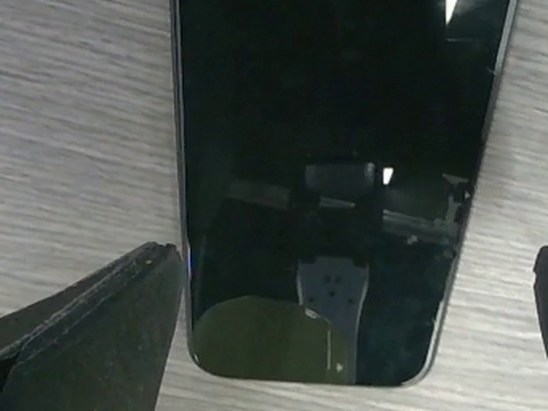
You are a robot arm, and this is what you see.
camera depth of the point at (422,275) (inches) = 6.5
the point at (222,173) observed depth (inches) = 6.2
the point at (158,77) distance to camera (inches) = 5.9
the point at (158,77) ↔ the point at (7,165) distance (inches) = 1.8
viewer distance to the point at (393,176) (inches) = 6.0
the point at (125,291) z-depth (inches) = 4.7
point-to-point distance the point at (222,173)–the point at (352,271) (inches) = 1.7
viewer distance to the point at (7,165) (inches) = 6.5
